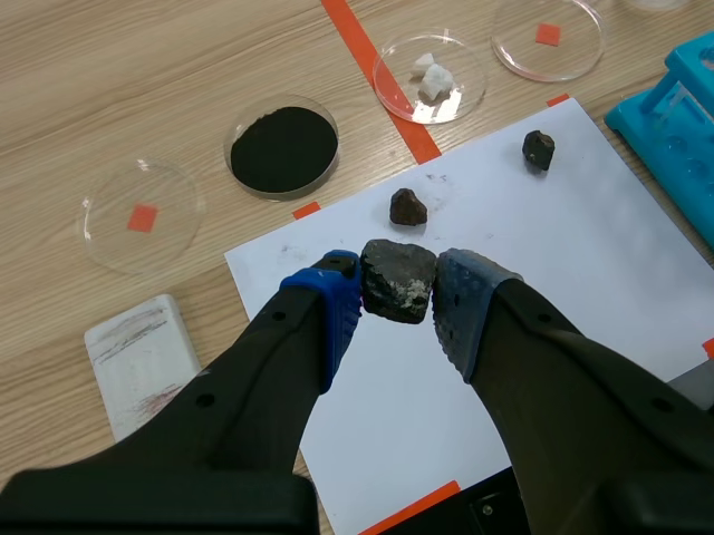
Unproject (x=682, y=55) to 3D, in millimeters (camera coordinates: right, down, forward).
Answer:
(197, -135, 266)

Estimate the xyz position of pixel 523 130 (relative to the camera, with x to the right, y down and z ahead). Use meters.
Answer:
(0.127, -0.113, 0.340)

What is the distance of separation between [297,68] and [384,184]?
0.444ft

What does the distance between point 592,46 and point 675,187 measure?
0.144 m

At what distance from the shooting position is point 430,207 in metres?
0.323

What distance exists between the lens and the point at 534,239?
0.311 metres

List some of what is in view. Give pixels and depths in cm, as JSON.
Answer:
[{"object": "mineral", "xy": [396, 279], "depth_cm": 13.6}, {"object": "smaller stone", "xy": [407, 207], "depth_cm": 30.4}, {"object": "white paper", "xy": [558, 290], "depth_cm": 29.8}]

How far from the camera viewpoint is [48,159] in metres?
0.356

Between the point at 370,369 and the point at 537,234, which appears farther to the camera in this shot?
the point at 537,234

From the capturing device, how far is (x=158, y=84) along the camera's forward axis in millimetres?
374

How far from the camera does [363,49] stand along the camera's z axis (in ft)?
1.227

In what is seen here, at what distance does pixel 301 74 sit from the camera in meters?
0.369

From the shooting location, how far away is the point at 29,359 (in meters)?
0.302

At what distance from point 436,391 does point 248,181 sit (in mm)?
206

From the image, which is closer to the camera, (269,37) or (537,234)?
(537,234)

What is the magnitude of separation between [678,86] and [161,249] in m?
0.389

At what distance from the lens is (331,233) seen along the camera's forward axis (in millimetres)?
321

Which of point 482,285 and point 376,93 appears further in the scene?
point 376,93
